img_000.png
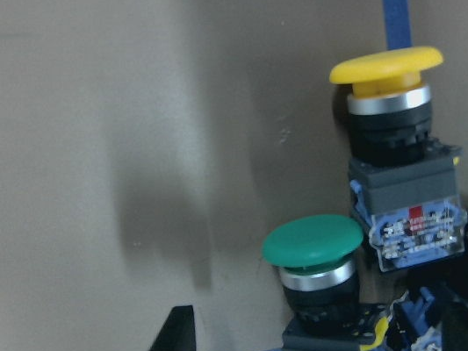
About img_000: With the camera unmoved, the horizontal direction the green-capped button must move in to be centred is left.
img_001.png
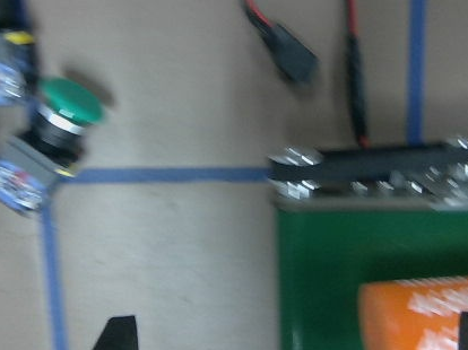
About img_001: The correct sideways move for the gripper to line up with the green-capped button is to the left.
